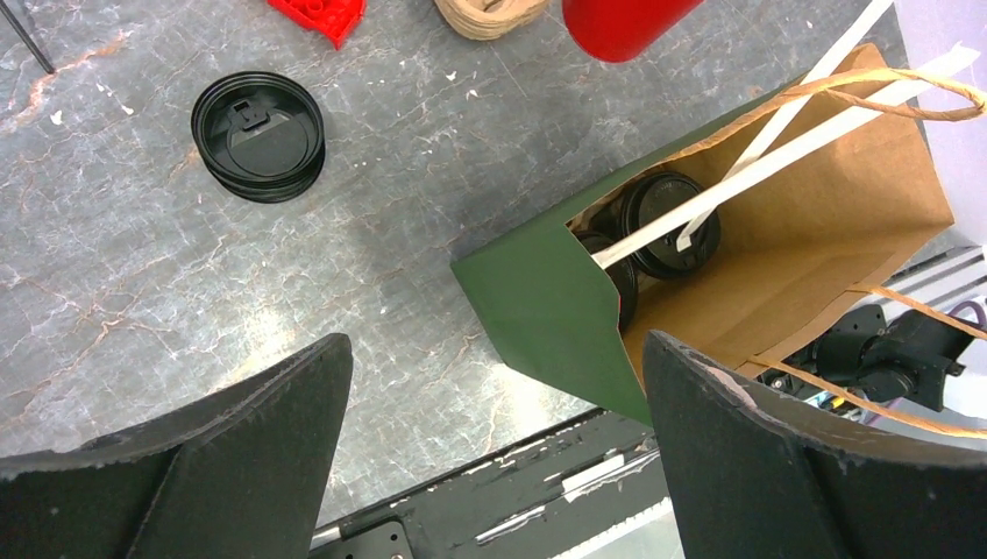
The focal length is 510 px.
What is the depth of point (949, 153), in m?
0.669
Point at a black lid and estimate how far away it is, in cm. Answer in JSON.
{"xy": [258, 134], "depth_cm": 38.7}
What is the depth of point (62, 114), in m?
0.385
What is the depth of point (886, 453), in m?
0.063
